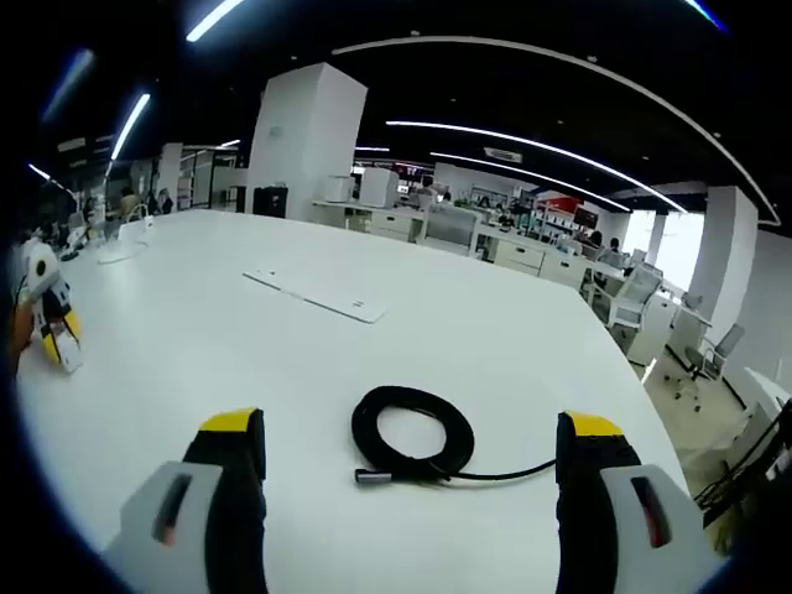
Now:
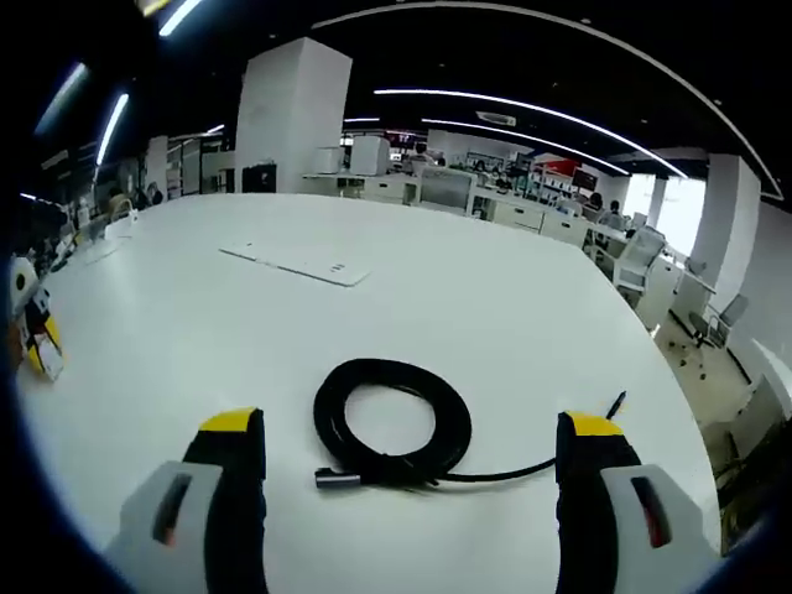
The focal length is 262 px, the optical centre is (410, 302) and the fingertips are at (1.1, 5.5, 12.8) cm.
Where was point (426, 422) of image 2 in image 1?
[439, 435]
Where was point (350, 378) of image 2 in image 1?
[379, 401]
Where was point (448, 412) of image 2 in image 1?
[456, 429]
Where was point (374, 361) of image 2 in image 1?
[397, 388]
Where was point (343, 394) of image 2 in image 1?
[375, 413]
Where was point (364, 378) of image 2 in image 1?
[390, 401]
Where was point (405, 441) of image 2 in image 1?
[424, 448]
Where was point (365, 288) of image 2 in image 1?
[383, 325]
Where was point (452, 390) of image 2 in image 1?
[459, 413]
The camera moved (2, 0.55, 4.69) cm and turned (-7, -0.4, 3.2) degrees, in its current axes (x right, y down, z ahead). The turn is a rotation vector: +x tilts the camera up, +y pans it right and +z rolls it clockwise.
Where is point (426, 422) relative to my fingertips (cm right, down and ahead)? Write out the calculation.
Match in image 1: (439, 435)
Lens distortion: too large to triangulate
Depth by eye ≈ 15.7 cm
Right of the camera ≈ 1.0 cm
Down from the camera ≈ 7.8 cm
Offset = (right, down, depth) - fingertips = (1.0, 7.8, 15.7) - (1.1, 5.5, 12.8) = (-0.1, 2.3, 2.9) cm
Between the fingers? no
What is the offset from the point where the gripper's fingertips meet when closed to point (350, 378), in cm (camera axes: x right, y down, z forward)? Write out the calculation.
Match in image 1: (379, 401)
Lens distortion: small
With the camera's turn undone = (379, 401) rotated by (7, 0.4, -3.2) degrees = (386, 367)
Disparity in x = 386 - 350 = 36 px
Pixels from centre = 386 - 410 = -24 px
Depth = (focal length * move right - pixels from centre * move ahead) / disparity = (262 * 2 - (-24) * 4.69) / 36 = (524 - (-112.56)) / 36 = 636.56 / 36 = 17.7 cm
Right of the camera ≈ -4.2 cm
Down from the camera ≈ 5.4 cm
Offset = (right, down, depth) - fingertips = (-4.2, 5.4, 17.7) - (1.1, 5.5, 12.8) = (-5.3, -0.1, 4.9) cm
Between the fingers? no
